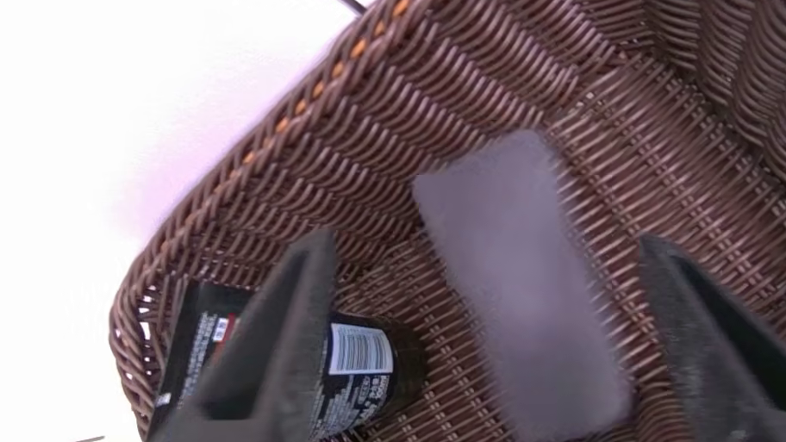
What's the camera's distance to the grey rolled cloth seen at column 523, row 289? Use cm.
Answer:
About 25.7 centimeters.
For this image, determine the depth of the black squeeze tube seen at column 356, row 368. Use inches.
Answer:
Around 9.1 inches.
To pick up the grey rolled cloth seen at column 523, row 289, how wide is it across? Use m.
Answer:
It measures about 0.064 meters.
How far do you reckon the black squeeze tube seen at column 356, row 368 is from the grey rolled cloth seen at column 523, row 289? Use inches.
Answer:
About 3.3 inches, straight-line.
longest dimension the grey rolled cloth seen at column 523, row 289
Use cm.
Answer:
About 13.7 centimeters.
